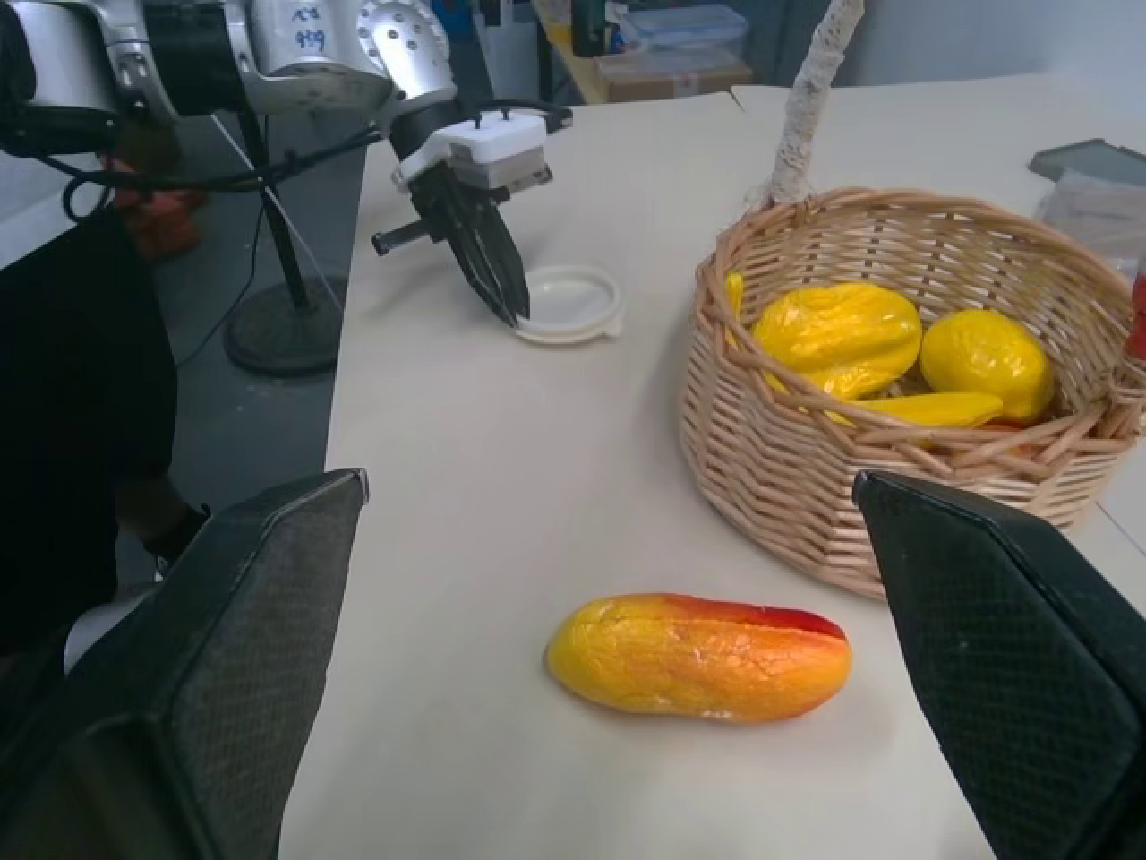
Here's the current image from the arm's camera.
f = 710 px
> When painting this scene from back to front, would the plumper orange-yellow mango be painted after the lid?
yes
> A time-of-flight sensor at the camera times light round trips. Which gives the longer round trip: the plumper orange-yellow mango or the lid?
the lid
> If the robot collected items in top-down order as shown in the photo, which of the plumper orange-yellow mango or the lid would be collected earlier?
the lid
